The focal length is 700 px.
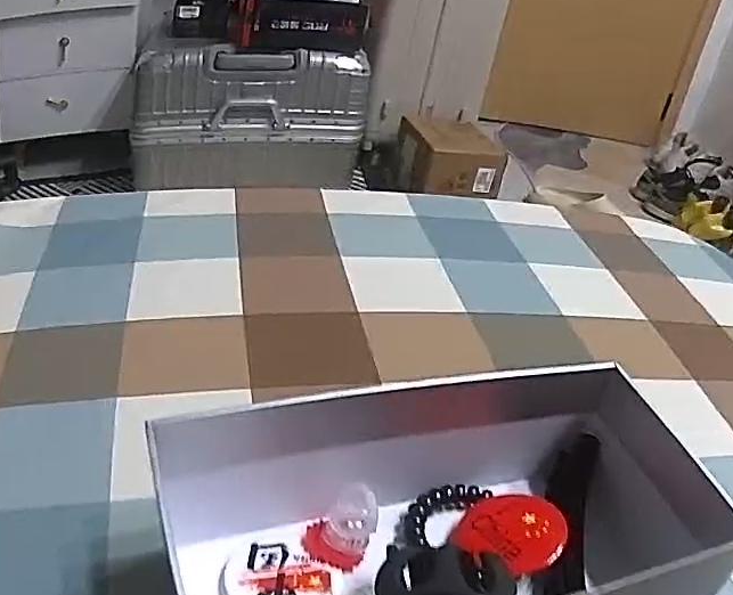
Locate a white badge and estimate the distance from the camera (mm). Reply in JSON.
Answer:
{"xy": [279, 583], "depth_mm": 229}

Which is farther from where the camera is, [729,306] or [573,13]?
[573,13]

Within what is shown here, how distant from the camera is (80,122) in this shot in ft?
5.105

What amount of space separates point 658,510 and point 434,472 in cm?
8.9

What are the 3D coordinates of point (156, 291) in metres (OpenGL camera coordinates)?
(-0.120, 0.008, -0.393)

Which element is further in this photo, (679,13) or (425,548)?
(679,13)

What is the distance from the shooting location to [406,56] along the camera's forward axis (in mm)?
1585

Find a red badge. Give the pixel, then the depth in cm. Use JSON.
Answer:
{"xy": [513, 531], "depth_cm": 24.8}

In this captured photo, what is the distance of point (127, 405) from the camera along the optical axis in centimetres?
31.1

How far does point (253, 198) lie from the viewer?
1.669 feet

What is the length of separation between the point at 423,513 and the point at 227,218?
0.283 metres

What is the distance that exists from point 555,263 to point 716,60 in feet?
7.311

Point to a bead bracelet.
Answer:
(428, 512)

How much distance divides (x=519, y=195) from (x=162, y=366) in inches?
59.70

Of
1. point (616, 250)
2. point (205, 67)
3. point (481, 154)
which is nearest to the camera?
point (616, 250)

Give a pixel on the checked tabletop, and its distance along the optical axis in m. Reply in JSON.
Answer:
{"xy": [57, 358], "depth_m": 0.335}

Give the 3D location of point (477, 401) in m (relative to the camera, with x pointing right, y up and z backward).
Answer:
(0.041, -0.038, -0.256)

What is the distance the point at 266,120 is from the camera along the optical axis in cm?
140.0

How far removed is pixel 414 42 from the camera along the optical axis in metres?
1.569

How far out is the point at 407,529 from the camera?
0.840 ft

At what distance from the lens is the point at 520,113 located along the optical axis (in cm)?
230.7

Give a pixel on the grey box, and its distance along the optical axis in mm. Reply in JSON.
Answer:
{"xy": [673, 466], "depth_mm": 238}
